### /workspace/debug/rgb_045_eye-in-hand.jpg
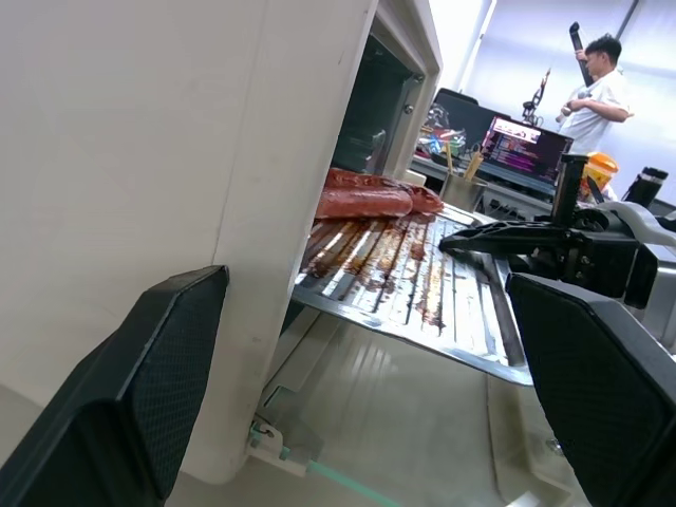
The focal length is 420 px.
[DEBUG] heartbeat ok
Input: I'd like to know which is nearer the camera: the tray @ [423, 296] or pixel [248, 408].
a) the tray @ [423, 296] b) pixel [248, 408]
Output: b) pixel [248, 408]
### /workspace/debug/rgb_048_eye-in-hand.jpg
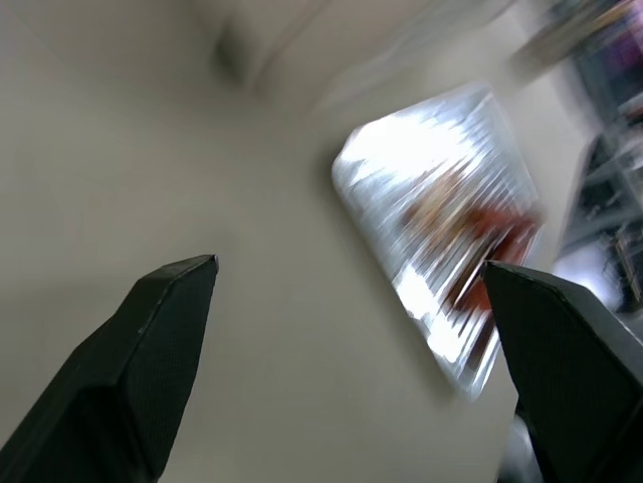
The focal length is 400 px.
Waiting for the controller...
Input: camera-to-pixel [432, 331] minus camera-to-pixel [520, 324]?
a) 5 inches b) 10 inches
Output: a) 5 inches
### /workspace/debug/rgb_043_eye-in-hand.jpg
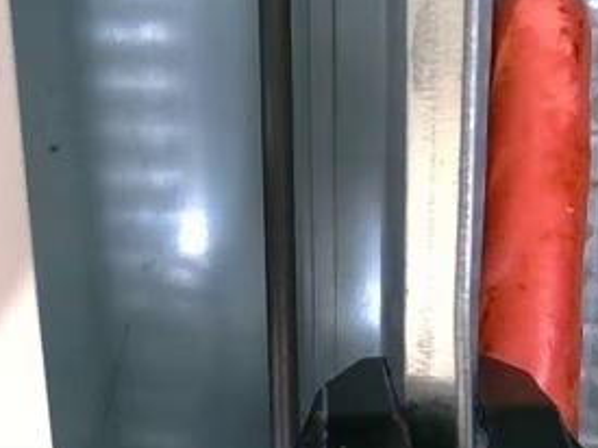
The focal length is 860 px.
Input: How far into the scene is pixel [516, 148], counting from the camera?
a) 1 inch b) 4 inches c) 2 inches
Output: b) 4 inches
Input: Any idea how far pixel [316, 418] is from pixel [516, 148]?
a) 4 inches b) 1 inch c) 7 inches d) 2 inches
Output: d) 2 inches
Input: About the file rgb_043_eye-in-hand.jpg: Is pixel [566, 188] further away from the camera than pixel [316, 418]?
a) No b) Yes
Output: b) Yes
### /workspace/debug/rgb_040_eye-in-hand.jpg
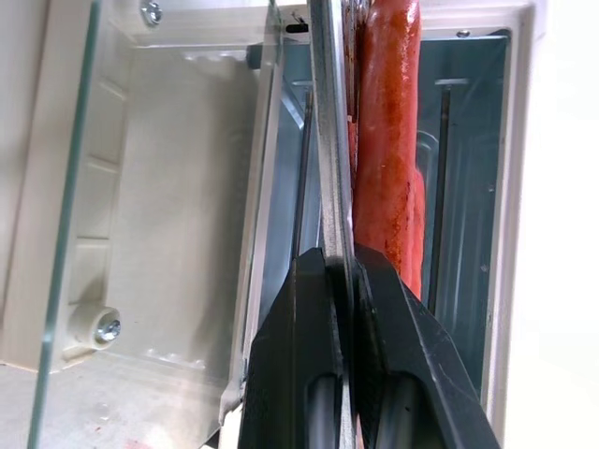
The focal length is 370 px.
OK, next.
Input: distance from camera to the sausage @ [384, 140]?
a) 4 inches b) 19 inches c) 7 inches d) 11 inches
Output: a) 4 inches
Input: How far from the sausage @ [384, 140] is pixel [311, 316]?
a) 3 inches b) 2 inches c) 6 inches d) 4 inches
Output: b) 2 inches
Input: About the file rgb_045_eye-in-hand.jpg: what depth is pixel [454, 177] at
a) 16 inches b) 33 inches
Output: b) 33 inches
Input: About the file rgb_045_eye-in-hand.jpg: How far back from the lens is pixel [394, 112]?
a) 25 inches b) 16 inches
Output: b) 16 inches
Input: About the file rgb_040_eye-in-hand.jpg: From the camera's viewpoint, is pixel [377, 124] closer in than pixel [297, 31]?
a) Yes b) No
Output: a) Yes
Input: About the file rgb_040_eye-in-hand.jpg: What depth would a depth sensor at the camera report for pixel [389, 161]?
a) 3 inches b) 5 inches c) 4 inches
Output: c) 4 inches
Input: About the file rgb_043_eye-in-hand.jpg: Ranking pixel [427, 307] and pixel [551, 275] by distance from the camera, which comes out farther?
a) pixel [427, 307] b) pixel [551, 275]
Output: b) pixel [551, 275]
